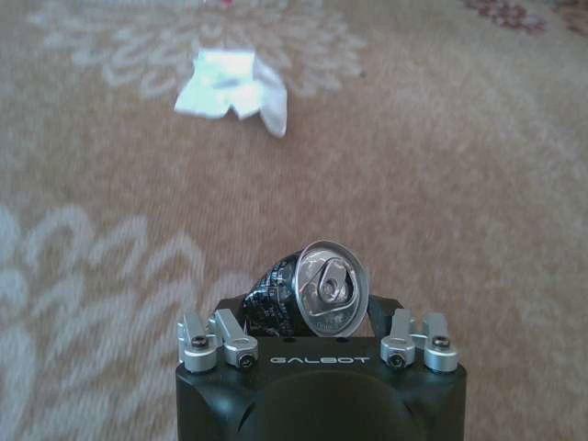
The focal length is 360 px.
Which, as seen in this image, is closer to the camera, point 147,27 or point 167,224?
point 167,224

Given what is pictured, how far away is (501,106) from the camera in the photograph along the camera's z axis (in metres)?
0.505

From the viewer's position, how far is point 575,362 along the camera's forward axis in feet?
0.866

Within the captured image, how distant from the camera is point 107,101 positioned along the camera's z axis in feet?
1.163

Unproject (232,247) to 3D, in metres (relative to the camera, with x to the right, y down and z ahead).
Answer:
(-0.043, 0.019, 0.273)

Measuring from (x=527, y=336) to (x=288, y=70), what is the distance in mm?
388

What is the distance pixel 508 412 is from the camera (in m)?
0.231

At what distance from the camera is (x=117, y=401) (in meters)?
0.196

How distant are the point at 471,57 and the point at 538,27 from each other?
330mm

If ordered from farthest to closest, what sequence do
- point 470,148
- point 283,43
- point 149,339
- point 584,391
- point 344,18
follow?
point 344,18, point 283,43, point 470,148, point 584,391, point 149,339

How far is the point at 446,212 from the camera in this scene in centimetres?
34.3

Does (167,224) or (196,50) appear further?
(196,50)

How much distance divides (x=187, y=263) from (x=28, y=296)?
9.9cm

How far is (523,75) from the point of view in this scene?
58.9cm

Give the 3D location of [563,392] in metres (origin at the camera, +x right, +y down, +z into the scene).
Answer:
(0.191, 0.119, 0.247)

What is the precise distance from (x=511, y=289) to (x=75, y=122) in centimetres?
41.1

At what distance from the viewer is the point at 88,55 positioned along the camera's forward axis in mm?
397
